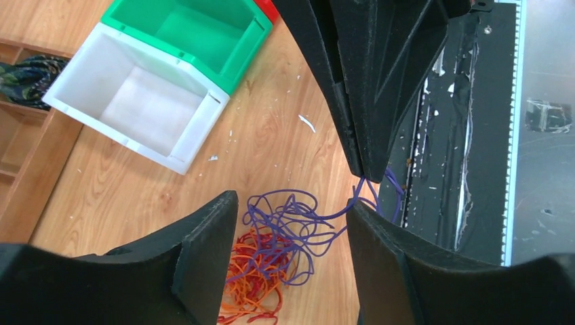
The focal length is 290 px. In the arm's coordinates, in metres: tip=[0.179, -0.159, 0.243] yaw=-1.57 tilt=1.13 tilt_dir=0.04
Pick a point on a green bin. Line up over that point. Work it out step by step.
Green bin: at (212, 32)
Where the gripper would land: (307, 226)
Offset right in the image ≈ -0.146 m
Offset up in the image ≈ 0.286 m
Image right, in the arm's axes = (cos(yaw), sin(yaw)) = (cos(-1.57), sin(-1.57)) = (0.001, -1.000)
Image up, in the arm's axes = (-sin(yaw), cos(yaw)) = (1.000, 0.001)
Move = offset right × image right + offset up × image up = -0.146 × (0.001, -1.000) + 0.286 × (1.000, 0.001) = (0.286, 0.146) m
Goal = tip + move = (0.179, -0.159) + (0.286, 0.146) = (0.465, -0.013) m
Length of the move = √(0.286² + 0.146²) = 0.321 m
Lined up before moving (within 0.02 m)? 0.321 ≥ 0.02, so no
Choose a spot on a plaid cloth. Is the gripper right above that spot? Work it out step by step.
Plaid cloth: at (28, 77)
Where the gripper would land: (307, 226)
Offset right in the image ≈ -0.354 m
Offset up in the image ≈ 0.175 m
Image right, in the arm's axes = (cos(yaw), sin(yaw)) = (cos(-1.57), sin(-1.57)) = (0.001, -1.000)
Image up, in the arm's axes = (-sin(yaw), cos(yaw)) = (1.000, 0.001)
Move = offset right × image right + offset up × image up = -0.354 × (0.001, -1.000) + 0.175 × (1.000, 0.001) = (0.175, 0.354) m
Goal = tip + move = (0.179, -0.159) + (0.175, 0.354) = (0.354, 0.195) m
Length of the move = √(0.175² + 0.354²) = 0.395 m
Lined up (within 0.02 m)? 0.395 ≥ 0.02, so no
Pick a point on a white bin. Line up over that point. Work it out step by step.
White bin: at (132, 91)
Where the gripper would land: (307, 226)
Offset right in the image ≈ -0.258 m
Offset up in the image ≈ 0.188 m
Image right, in the arm's axes = (cos(yaw), sin(yaw)) = (cos(-1.57), sin(-1.57)) = (0.001, -1.000)
Image up, in the arm's axes = (-sin(yaw), cos(yaw)) = (1.000, 0.001)
Move = offset right × image right + offset up × image up = -0.258 × (0.001, -1.000) + 0.188 × (1.000, 0.001) = (0.188, 0.258) m
Goal = tip + move = (0.179, -0.159) + (0.188, 0.258) = (0.367, 0.099) m
Length of the move = √(0.188² + 0.258²) = 0.319 m
Lined up before moving (within 0.02 m)? 0.319 ≥ 0.02, so no
